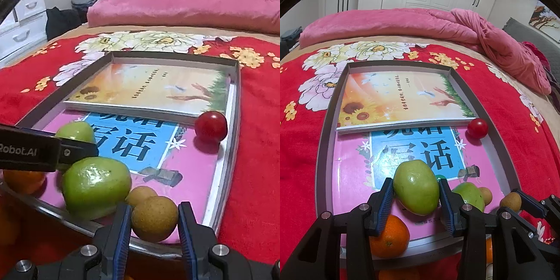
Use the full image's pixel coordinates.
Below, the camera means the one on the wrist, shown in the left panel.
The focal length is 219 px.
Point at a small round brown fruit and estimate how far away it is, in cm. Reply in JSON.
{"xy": [153, 218], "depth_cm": 10.7}
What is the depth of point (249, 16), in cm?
52.9
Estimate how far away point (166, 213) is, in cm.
10.9
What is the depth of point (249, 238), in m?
0.135
